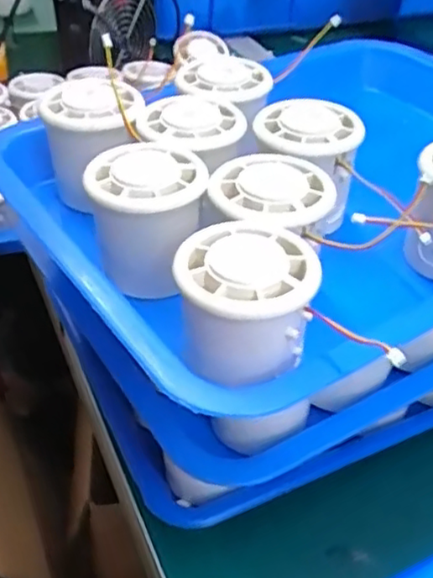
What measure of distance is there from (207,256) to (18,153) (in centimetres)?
19.0

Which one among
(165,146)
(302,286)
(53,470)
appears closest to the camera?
(302,286)

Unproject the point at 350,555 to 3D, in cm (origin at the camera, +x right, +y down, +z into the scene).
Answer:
(7.5, 14.9, 34.8)

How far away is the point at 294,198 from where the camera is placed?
29.2cm

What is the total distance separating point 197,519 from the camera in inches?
13.38

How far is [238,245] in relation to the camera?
0.869 ft

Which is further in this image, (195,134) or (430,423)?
(430,423)

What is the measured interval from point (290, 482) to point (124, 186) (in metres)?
0.185

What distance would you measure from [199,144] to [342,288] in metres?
0.104

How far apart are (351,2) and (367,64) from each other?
57.1 centimetres

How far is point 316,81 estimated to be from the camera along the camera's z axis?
53.0 centimetres

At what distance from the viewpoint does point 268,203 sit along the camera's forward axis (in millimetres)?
289

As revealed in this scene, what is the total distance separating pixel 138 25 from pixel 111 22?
5.0cm

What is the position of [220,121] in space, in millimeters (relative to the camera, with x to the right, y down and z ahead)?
(2, -89, 358)

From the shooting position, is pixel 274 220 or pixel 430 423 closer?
pixel 274 220

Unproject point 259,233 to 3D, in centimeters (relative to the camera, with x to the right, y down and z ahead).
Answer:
(1.8, -2.2, 27.2)

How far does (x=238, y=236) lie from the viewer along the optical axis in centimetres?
27.1

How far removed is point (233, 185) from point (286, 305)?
85 mm

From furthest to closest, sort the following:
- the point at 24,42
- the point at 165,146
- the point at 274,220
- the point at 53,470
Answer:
the point at 53,470 → the point at 24,42 → the point at 165,146 → the point at 274,220

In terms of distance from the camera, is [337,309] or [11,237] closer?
[337,309]

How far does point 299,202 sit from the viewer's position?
0.949 ft

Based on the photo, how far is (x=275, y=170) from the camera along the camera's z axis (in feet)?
1.017

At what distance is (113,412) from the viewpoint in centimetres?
44.4
